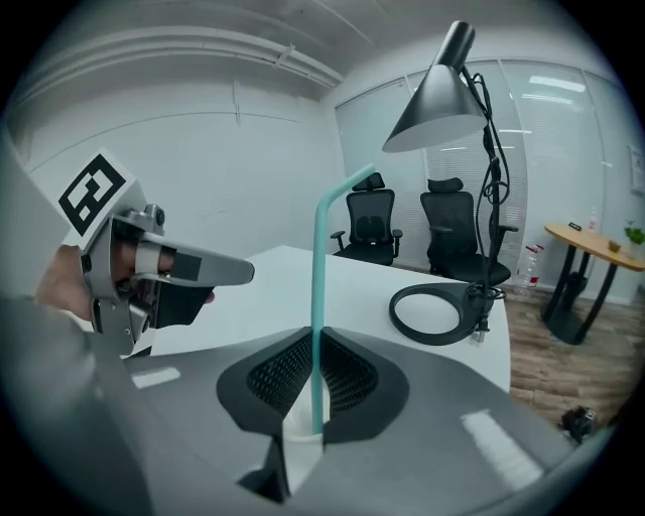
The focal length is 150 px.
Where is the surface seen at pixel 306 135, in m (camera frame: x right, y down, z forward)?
(-0.208, -1.635, 1.767)

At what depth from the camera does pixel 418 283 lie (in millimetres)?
303

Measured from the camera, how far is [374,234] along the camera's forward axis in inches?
59.95

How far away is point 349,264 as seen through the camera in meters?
0.462

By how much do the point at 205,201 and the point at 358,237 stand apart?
5.126 ft

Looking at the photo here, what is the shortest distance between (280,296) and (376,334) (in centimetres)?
23.1

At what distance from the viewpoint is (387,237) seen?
147.2 centimetres

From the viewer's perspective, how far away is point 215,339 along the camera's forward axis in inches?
9.20

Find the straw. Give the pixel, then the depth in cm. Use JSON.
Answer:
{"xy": [317, 303], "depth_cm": 10.4}

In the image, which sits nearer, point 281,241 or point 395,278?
point 395,278

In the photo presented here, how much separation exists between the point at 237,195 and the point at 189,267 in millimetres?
1584

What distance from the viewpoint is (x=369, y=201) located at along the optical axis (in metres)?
1.468

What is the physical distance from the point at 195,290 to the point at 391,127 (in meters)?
2.175

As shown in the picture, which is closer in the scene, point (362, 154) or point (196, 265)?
point (196, 265)

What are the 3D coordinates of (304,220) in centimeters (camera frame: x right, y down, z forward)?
(-22.1, -44.6, 191.4)

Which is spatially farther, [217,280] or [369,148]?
[369,148]

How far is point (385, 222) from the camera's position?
1437 mm

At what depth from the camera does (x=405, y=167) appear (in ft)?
4.819
